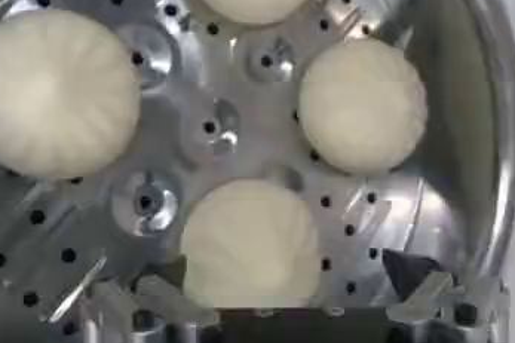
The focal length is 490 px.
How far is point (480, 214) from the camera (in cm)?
25.0
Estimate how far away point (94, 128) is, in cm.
20.1
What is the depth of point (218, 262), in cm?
21.7
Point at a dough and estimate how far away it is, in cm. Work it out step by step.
Location: (250, 235)
Edge pixels: (181, 243), (318, 243)
Size in pixels = 318 − 181 = 137 px
True size ≈ 6.6 cm
Depth = focal length × true size ÷ size in pixels = 490 × 6.6 ÷ 137 = 23.6 cm
